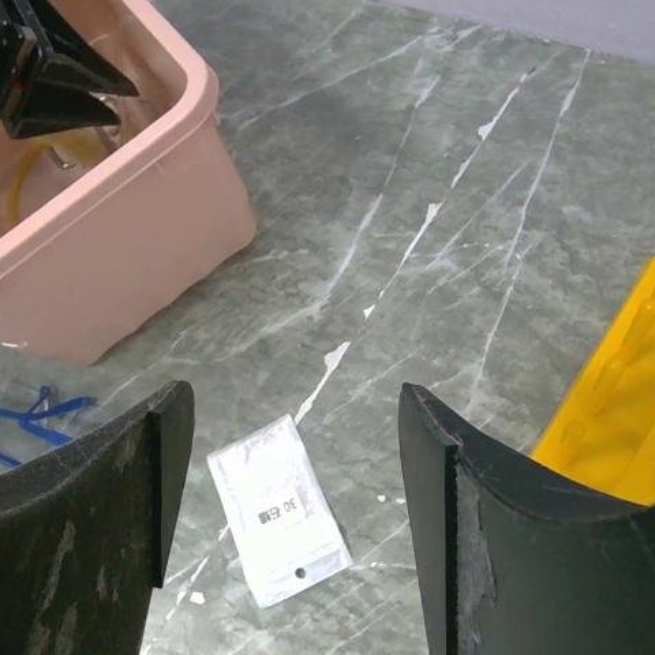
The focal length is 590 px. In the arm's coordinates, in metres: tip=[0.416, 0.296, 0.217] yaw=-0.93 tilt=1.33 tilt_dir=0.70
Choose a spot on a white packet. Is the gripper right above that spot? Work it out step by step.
White packet: at (276, 513)
Where the gripper would land: (404, 517)
Error right in the image ≈ -0.073 m
Error up in the image ≈ 0.004 m
Image right, in the arm's axes = (cos(yaw), sin(yaw)) = (cos(-0.93), sin(-0.93)) = (0.598, -0.802)
Image up, in the arm's axes = (-sin(yaw), cos(yaw)) = (0.802, 0.598)
Move = error right × image right + error up × image up = -0.073 × (0.598, -0.802) + 0.004 × (0.802, 0.598) = (-0.040, 0.061) m
Goal = tip + move = (0.416, 0.296) + (-0.040, 0.061) = (0.376, 0.357) m
Distance to move = √((-0.040)² + 0.061²) = 0.073 m
Lined up (within 0.02 m)? 0.073 ≥ 0.02, so no
